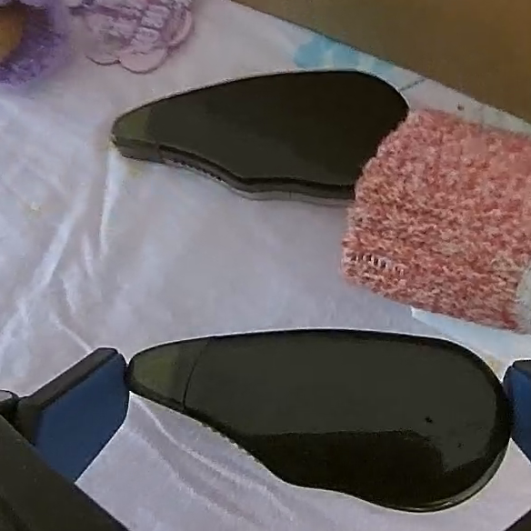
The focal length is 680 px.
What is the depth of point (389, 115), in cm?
18.3
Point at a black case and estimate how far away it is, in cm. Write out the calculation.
Pixel: (330, 424)
Edges: (301, 487), (325, 329)
Size in the image = √((325 - 301)² + (487 - 329)²) = 160 px
Actual size ≈ 3.0 cm
Distance from the camera = focal length · actual size / size in the image = 680 · 3.0 / 160 = 12.8 cm
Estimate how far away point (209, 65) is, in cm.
21.0
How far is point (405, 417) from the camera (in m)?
0.121
